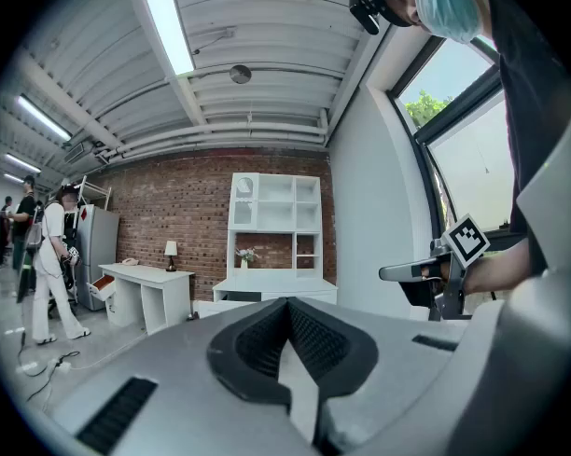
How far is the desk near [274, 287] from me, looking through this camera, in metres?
1.14 meters.
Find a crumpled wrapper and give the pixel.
I don't see a crumpled wrapper.
